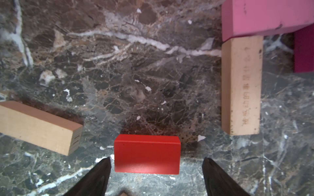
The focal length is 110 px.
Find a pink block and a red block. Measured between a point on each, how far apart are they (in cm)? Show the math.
Pink block: pixel (265, 16), depth ≈ 8.3 cm
Red block: pixel (146, 154), depth ≈ 9.5 cm
Gap across the image ≈ 13.6 cm
Depth gap = 9.5 - 8.3 = 1.2 cm
Distance = sqrt(gap across the image^2 + depth gap^2) = sqrt(13.6^2 + 1.2^2) = 13.7 cm
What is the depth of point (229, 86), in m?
0.093
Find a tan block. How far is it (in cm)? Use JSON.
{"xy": [241, 85], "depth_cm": 9.1}
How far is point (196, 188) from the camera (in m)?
0.119
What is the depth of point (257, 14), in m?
0.083
